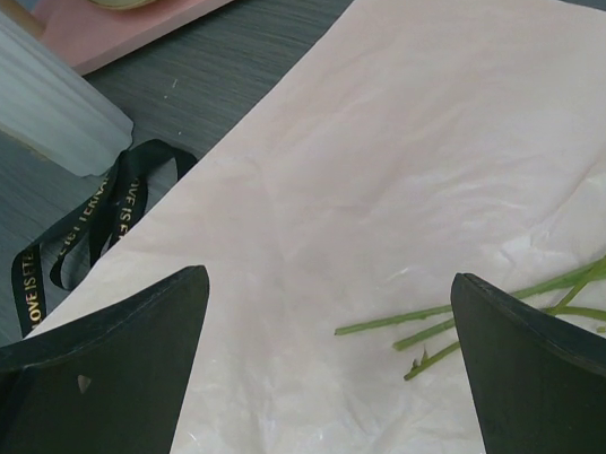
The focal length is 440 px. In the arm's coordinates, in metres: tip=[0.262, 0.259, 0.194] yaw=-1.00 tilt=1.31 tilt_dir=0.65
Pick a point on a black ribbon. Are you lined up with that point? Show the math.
Black ribbon: at (113, 209)
Where the gripper would land if lowered vertically: (407, 358)
Offset right in the picture: about -0.263 m
Offset up in the picture: about 0.143 m
Picture right, in the arm's axes = (cos(yaw), sin(yaw)) = (cos(-1.00), sin(-1.00)) = (0.540, -0.841)
Picture up, in the arm's axes = (-sin(yaw), cos(yaw)) = (0.841, 0.540)
Move = offset right * picture right + offset up * picture up = -0.263 * (0.540, -0.841) + 0.143 * (0.841, 0.540) = (-0.022, 0.298) m
Goal = tip + move = (0.262, 0.259) + (-0.022, 0.298) = (0.240, 0.557) m
Distance to move = sqrt((-0.022)^2 + 0.298^2) = 0.299 m
Lined up (within 0.02 m)? 0.299 >= 0.02, so no
